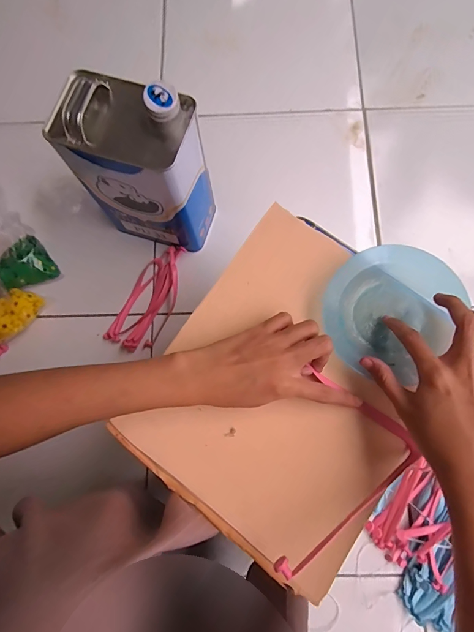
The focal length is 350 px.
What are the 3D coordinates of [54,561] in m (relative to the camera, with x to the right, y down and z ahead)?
(-0.093, 0.126, 0.181)

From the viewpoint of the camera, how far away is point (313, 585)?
293mm

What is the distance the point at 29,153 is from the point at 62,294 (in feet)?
1.053

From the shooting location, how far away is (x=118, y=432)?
332 millimetres

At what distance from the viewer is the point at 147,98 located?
386mm

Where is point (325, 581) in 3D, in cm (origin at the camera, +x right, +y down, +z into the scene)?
(7.4, 22.1, 29.5)

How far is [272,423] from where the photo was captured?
1.088 feet

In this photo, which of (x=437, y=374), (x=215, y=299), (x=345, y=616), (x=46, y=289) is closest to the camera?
(x=437, y=374)

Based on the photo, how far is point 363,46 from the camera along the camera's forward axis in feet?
2.284

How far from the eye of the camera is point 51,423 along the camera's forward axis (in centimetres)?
27.7

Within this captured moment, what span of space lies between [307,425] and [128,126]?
1.325ft

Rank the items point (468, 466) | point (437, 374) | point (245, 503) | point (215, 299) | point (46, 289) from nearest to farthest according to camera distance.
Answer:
point (468, 466), point (437, 374), point (245, 503), point (215, 299), point (46, 289)

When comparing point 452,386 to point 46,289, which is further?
point 46,289

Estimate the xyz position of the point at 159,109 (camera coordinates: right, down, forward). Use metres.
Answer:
(-0.086, -0.229, 0.392)

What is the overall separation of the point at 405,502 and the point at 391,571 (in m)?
0.097

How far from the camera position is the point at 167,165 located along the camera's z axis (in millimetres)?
406

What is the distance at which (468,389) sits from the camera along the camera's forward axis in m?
0.263

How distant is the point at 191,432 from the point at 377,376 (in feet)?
0.579

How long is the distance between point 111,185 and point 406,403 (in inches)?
17.04

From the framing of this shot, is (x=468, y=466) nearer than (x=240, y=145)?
Yes

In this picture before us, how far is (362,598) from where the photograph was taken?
1.621 feet

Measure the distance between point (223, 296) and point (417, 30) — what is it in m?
0.756

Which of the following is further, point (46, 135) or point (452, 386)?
point (46, 135)
